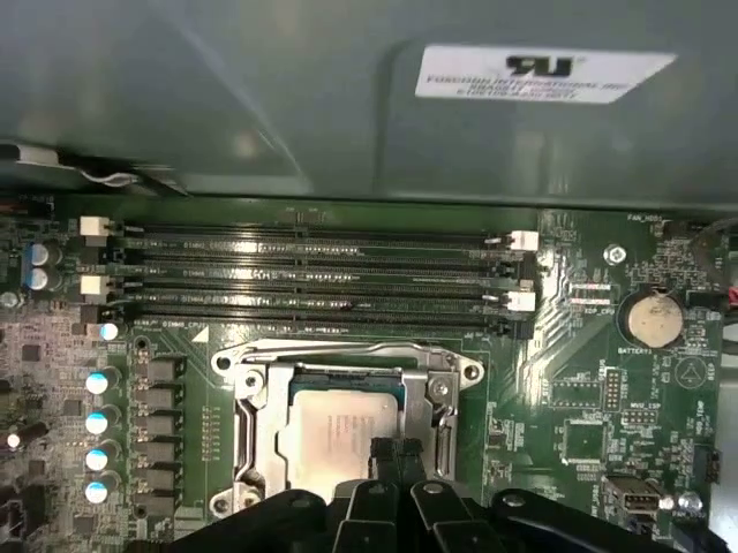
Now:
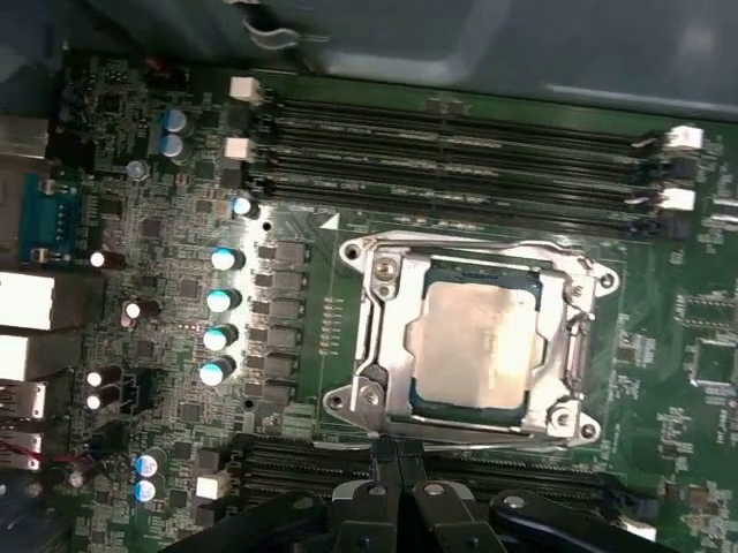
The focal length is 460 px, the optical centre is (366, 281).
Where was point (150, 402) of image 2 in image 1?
[46, 518]
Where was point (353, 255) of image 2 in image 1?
[224, 365]
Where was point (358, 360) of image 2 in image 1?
[236, 466]
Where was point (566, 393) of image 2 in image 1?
hidden
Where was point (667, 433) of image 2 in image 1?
hidden
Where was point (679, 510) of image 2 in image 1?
out of view
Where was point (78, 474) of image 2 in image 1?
out of view
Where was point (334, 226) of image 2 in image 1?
[205, 339]
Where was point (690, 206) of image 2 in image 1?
[532, 308]
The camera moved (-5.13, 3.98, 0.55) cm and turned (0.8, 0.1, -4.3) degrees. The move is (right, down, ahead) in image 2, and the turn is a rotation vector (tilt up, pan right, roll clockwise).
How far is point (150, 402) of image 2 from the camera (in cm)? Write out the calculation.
In image 1: (46, 518)
Lens distortion: small
Without the rotation = (46, 518) rotated by (-0.8, -0.1, 4.3) degrees = (25, 502)
Parallax in x = 25 - 150 = -125 px
Pixels from centre = 25 - 366 = -341 px
Depth = (focal length * move right - pixels from centre * move ahead) / parallax = (460 * (-5.13) - (-341) * 0.55) / (-125) = (-2359.8 - (-187.55)) / (-125) = -2172.25 / (-125) = 17.4 cm
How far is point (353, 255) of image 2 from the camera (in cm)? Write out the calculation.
In image 1: (224, 365)
Lens distortion: small
Without the rotation = (224, 365) rotated by (-0.8, -0.1, 4.3) degrees = (217, 361)
Parallax in x = 217 - 353 = -136 px
Pixels from centre = 217 - 366 = -149 px
Depth = (focal length * move right - pixels from centre * move ahead) / parallax = (460 * (-5.13) - (-149) * 0.55) / (-136) = (-2359.8 - (-81.95)) / (-136) = -2277.85 / (-136) = 16.7 cm
